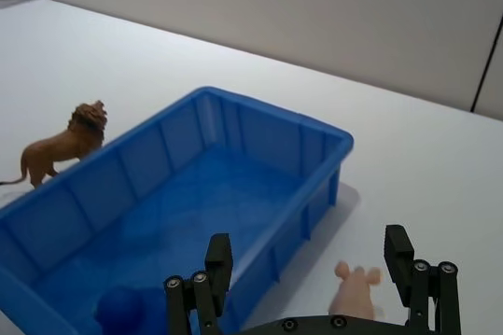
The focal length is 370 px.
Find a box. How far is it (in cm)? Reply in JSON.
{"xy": [271, 110], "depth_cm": 35.1}
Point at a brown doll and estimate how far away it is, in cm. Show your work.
Position in the image: (62, 144)
Edges: (17, 183), (106, 113)
Size in pixels = sqrt((106 - 17)**2 + (183 - 113)**2) = 113 px
Physical size ~ 10.7 cm
Distance from the camera = focal length * physical size / size in pixels = 370 * 10.7 / 113 = 35.0 cm
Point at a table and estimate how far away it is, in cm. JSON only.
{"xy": [448, 167], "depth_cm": 39.6}
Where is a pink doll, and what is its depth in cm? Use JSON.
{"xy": [355, 295], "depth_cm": 23.2}
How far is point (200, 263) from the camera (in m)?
0.303
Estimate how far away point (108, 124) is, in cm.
46.9
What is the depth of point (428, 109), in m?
0.480
